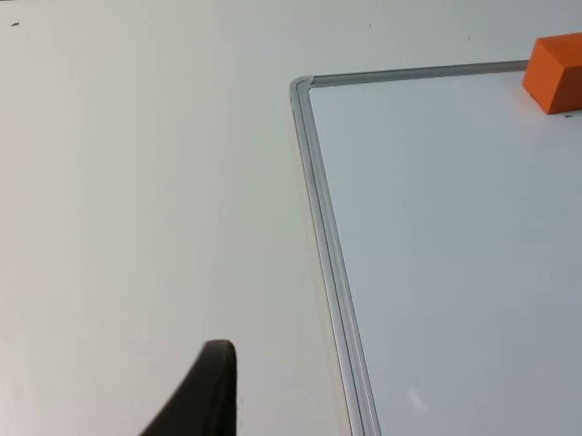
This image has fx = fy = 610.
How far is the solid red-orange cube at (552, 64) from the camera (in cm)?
53.0
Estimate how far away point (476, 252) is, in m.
0.46
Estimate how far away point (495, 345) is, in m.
0.41
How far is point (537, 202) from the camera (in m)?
0.49
